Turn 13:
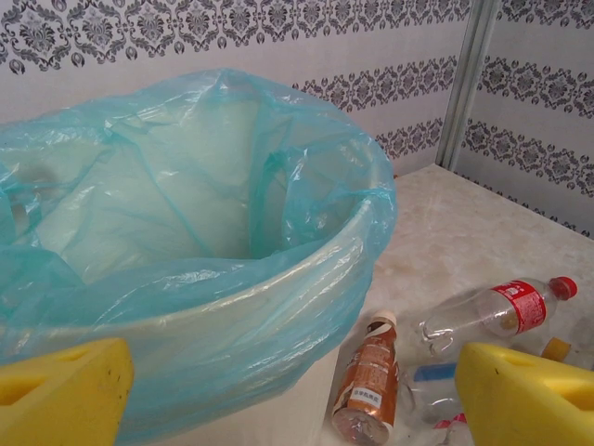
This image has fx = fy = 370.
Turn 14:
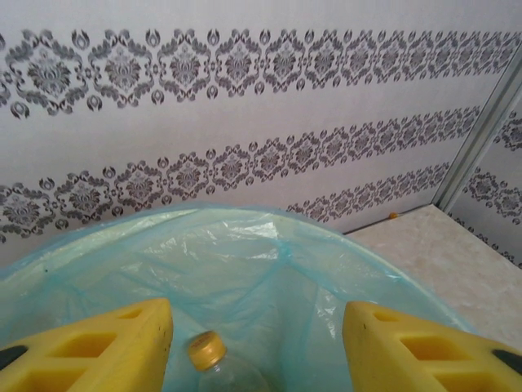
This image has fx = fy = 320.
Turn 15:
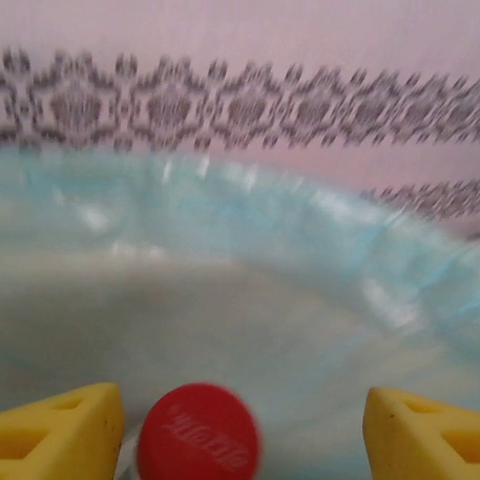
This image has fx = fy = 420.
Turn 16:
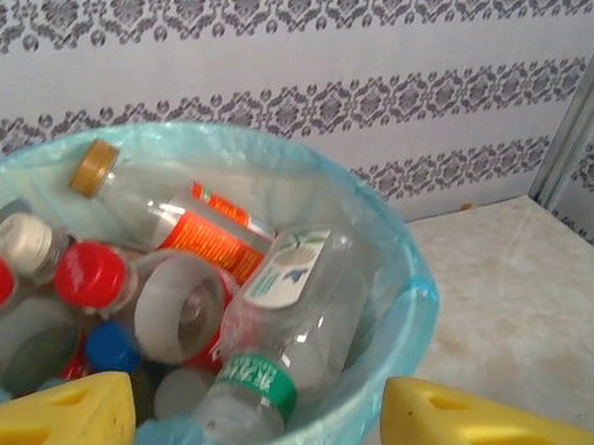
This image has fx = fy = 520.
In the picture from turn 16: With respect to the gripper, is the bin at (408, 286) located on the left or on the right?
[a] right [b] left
a
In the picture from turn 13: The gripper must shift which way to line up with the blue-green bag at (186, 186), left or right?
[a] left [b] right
a
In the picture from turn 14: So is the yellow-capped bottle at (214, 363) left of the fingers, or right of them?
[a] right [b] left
b
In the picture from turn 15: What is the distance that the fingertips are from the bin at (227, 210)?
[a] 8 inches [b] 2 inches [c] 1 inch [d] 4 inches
b
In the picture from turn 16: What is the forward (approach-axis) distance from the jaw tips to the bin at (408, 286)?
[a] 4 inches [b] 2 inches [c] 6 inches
c
